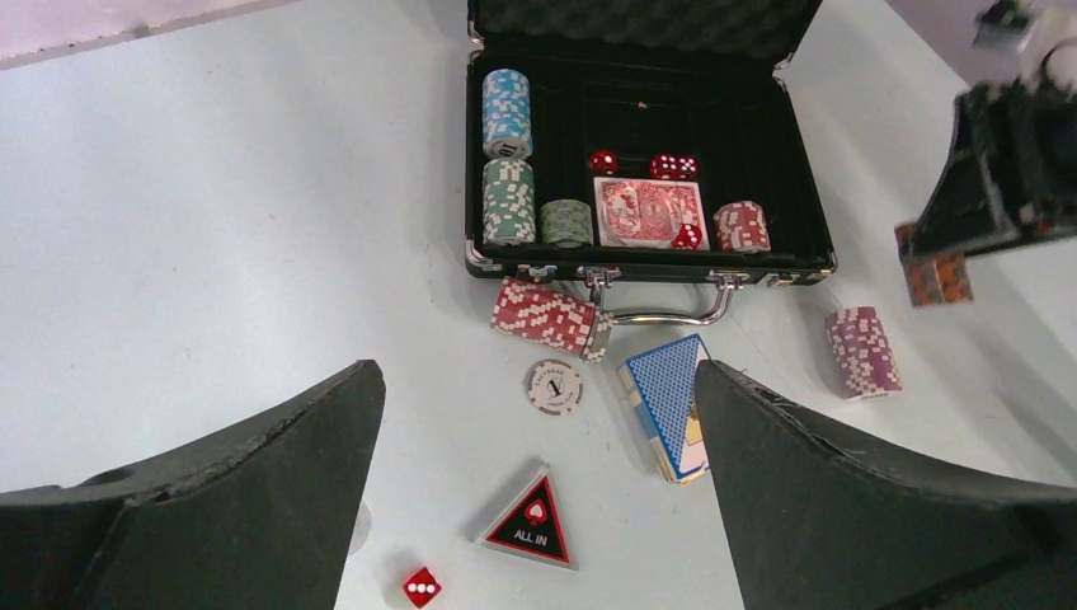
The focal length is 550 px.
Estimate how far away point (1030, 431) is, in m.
0.448
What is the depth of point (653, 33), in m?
0.481
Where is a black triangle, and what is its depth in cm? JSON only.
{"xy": [532, 534], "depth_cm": 35.2}
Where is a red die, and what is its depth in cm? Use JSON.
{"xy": [603, 162], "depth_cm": 45.0}
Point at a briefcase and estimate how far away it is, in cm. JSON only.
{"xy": [655, 83], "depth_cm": 49.3}
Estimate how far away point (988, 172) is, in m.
0.346
